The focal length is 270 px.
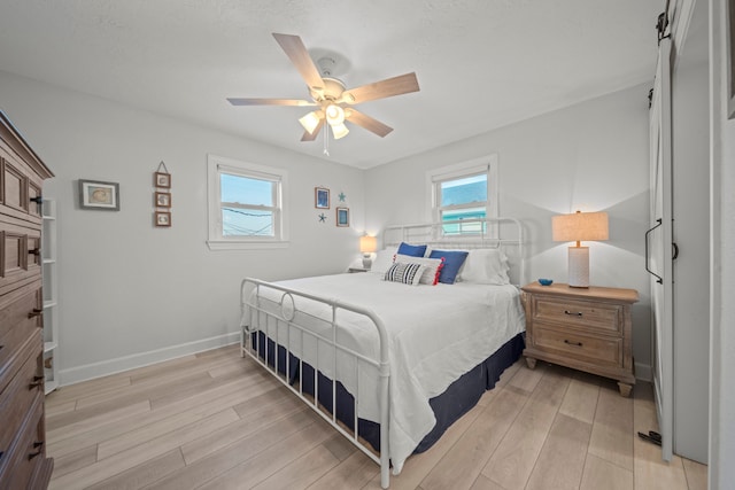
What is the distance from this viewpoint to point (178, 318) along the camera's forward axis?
275cm

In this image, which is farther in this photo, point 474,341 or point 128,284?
point 128,284

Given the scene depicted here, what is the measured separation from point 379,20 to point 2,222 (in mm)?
1858

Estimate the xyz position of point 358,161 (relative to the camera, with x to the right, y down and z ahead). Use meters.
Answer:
(-0.13, -1.27, 4.18)

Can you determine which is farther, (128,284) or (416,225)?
(416,225)

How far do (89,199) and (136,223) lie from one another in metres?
0.36

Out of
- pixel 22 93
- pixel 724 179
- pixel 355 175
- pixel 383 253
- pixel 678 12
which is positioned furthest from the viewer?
pixel 355 175

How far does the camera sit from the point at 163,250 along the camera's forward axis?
269cm

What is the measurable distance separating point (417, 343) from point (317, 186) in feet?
9.86

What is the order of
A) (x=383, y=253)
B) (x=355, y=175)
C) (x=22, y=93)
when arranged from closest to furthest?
(x=22, y=93) < (x=383, y=253) < (x=355, y=175)

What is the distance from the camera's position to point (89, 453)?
1473 millimetres

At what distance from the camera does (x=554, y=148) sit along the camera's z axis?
2.65 metres

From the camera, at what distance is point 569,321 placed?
7.02ft

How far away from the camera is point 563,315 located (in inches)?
85.4

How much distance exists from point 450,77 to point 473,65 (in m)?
0.19

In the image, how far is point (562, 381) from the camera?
215 centimetres

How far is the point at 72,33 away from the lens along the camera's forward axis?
5.50 feet

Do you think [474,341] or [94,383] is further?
[94,383]

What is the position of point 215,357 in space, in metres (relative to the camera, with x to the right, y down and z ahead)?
(-1.49, 1.10, 2.70)

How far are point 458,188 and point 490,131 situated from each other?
28.5 inches

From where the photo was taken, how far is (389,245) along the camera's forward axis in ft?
13.6

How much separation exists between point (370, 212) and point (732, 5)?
13.0ft

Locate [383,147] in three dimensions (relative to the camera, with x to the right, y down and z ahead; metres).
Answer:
(0.20, -1.29, 3.63)
